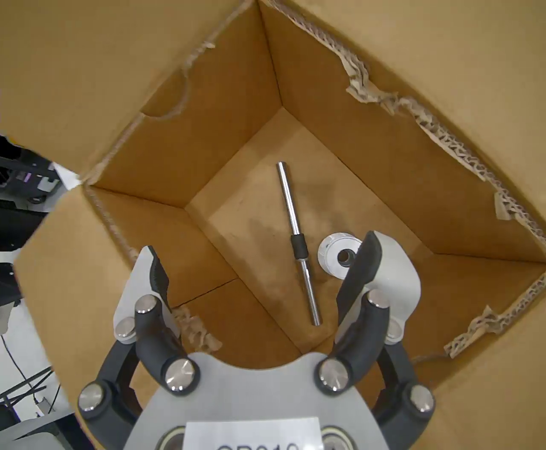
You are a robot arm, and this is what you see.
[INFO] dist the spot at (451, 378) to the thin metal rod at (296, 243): 196 mm
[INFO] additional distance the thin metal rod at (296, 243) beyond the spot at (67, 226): 104 mm
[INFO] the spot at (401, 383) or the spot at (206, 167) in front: The spot at (401, 383)
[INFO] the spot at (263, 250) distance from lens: 311 mm
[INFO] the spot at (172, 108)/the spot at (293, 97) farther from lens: The spot at (293, 97)
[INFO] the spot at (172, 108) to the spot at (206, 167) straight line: 107 mm
